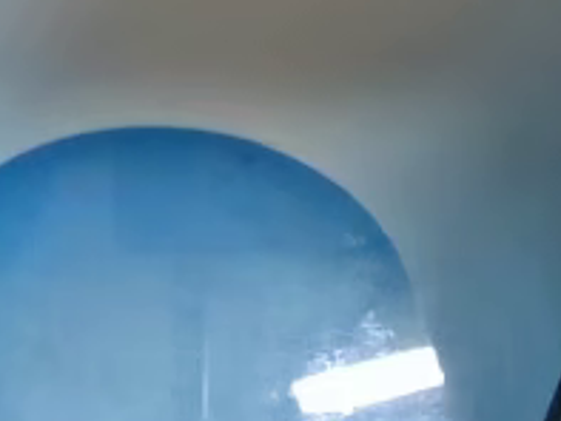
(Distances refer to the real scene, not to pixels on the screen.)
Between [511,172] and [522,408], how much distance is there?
25mm

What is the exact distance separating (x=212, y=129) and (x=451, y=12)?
0.02 m

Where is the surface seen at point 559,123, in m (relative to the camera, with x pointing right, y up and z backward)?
(0.020, 0.007, -0.070)

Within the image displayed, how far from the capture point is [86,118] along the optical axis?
65mm

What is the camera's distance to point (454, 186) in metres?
0.07

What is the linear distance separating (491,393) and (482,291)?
0.037 ft

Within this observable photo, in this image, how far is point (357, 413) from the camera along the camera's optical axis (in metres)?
0.08

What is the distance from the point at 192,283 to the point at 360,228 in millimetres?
14

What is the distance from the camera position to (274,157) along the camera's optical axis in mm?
69

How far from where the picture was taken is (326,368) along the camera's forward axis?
8.0 cm

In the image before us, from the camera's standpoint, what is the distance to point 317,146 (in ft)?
0.23

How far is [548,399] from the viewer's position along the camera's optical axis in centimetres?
8.6

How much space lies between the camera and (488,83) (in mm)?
67

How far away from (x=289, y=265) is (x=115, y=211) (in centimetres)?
1.4

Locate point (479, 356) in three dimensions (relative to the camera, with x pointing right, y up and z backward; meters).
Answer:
(0.016, -0.012, -0.082)

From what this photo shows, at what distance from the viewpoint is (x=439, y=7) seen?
0.207 feet

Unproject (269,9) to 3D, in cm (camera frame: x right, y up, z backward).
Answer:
(-0.1, 1.4, -6.2)
